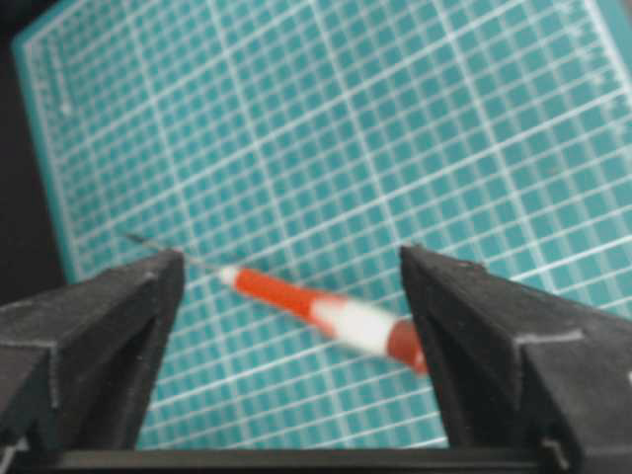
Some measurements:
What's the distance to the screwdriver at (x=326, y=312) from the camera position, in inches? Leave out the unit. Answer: 10.6
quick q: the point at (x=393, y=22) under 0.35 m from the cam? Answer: yep
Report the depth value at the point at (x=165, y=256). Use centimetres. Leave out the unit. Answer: 14.4
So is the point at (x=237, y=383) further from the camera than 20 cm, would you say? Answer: yep
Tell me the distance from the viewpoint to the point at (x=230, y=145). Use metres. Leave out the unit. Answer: 0.313
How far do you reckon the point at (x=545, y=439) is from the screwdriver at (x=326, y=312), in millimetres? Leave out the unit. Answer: 177
